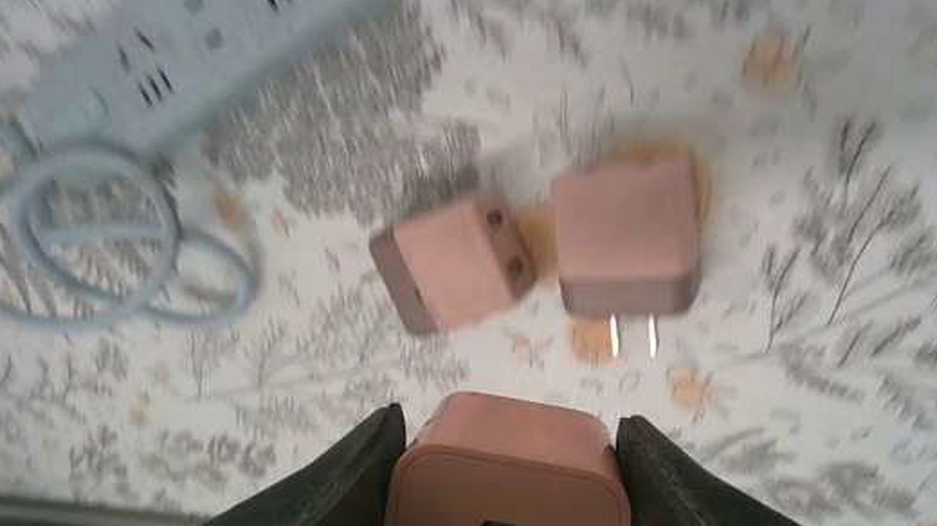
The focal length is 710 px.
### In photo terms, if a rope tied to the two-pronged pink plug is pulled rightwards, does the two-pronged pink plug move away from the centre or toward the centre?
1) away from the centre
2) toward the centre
1

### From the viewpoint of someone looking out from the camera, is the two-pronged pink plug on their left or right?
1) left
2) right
2

